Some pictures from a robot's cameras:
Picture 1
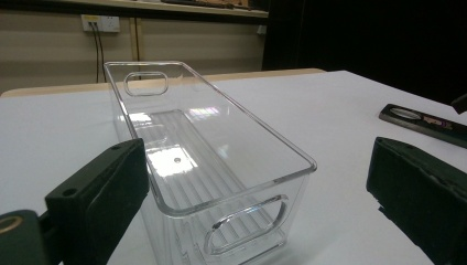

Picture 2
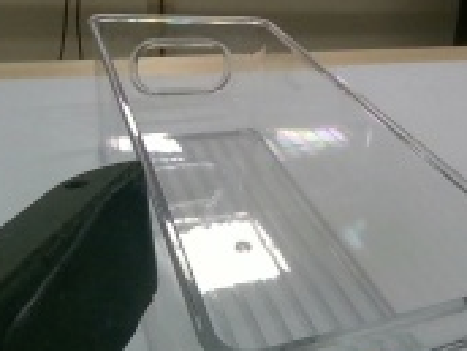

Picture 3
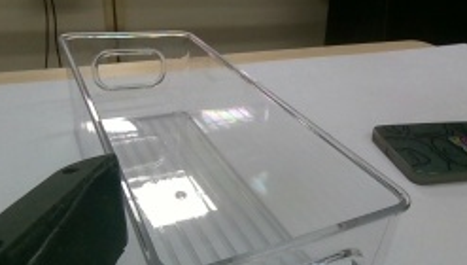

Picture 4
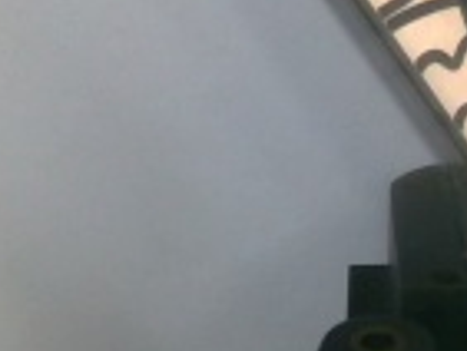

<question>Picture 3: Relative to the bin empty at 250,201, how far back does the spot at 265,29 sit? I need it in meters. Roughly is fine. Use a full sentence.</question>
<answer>From the camera, the spot at 265,29 is more distant than the bin empty at 250,201 by 1.7 meters.</answer>
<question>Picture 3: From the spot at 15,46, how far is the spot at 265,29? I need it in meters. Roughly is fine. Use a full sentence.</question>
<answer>The spot at 265,29 lies at a distance from the spot at 15,46 of about 1.0 meters.</answer>
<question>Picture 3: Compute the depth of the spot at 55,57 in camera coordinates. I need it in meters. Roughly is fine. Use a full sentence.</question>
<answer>Seen from the camera, the spot at 55,57 lies at a depth of 1.5 meters.</answer>
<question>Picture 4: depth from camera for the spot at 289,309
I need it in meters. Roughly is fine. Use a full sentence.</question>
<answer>In camera coordinates, the spot at 289,309 has a depth of 0.1 meters.</answer>
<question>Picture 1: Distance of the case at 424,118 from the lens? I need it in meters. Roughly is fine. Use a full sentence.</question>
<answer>By my estimate, the case at 424,118 is 0.4 meters from the camera.</answer>
